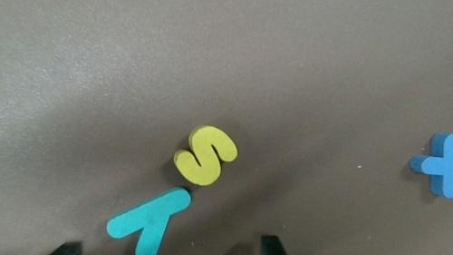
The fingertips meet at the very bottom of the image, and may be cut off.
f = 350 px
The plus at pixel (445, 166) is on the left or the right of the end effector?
Right
